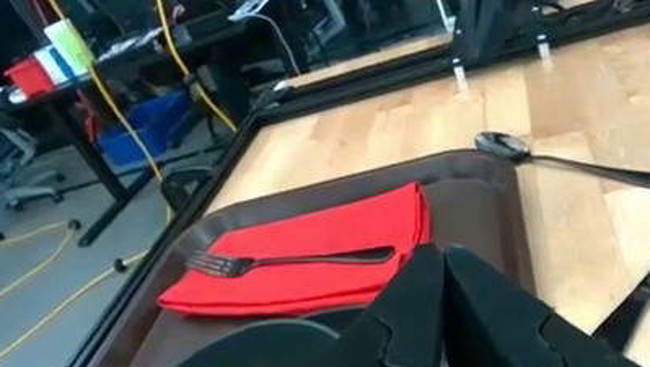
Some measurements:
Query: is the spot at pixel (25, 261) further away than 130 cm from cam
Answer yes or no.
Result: Yes
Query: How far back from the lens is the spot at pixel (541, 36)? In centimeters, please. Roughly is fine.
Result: 63 cm
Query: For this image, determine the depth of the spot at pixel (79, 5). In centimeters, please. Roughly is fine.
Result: 379 cm
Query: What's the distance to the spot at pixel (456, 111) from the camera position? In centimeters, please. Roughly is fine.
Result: 61 cm
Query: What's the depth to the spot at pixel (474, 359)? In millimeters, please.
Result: 78 mm
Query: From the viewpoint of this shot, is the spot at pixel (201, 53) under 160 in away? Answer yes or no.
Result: Yes
